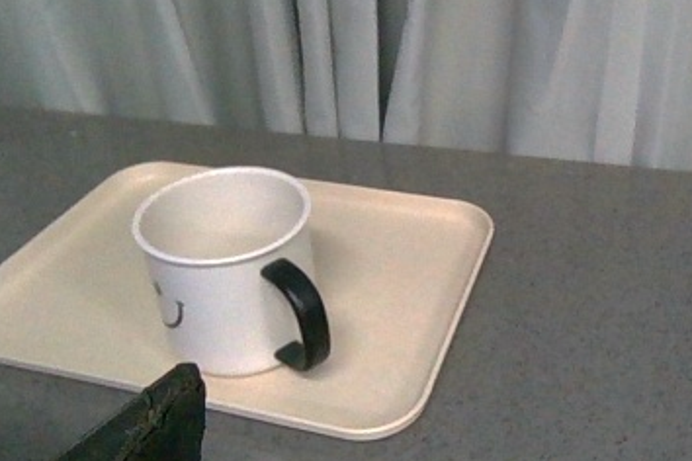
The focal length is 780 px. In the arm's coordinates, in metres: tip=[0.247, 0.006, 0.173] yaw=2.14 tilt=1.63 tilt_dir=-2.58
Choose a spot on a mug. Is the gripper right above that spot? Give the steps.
Mug: pixel (221, 235)
Going straight down, the gripper lands: below the image
Error right in the image ≈ -0.160 m
Error up in the image ≈ 0.343 m
Image right, in the arm's axes = (cos(yaw), sin(yaw)) = (cos(2.14), sin(2.14)) = (-0.539, 0.842)
Image up, in the arm's axes = (-sin(yaw), cos(yaw)) = (-0.842, -0.539)
Move = error right × image right + error up × image up = -0.160 × (-0.539, 0.842) + 0.343 × (-0.842, -0.539) = (-0.203, -0.320) m
Target = tip + move = (0.247, 0.006) + (-0.203, -0.320) = (0.044, -0.314) m
Length of the move = √((-0.203)² + (-0.320)²) = 0.379 m
Lined up (within 0.02 m)? 0.379 ≥ 0.02, so no
